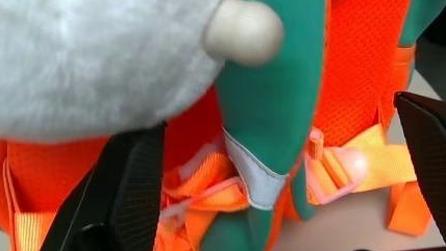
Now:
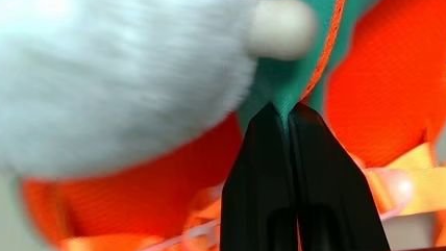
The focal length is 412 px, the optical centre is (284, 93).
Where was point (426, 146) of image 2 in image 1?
[379, 127]
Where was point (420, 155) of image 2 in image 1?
[374, 135]
